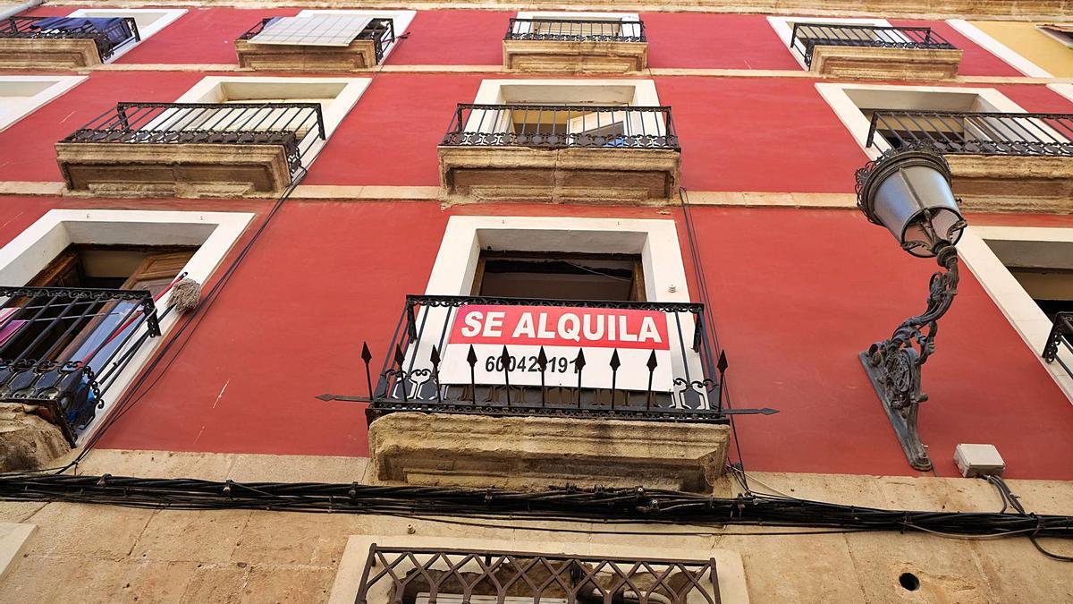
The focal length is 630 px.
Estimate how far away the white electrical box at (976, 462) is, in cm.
391.4
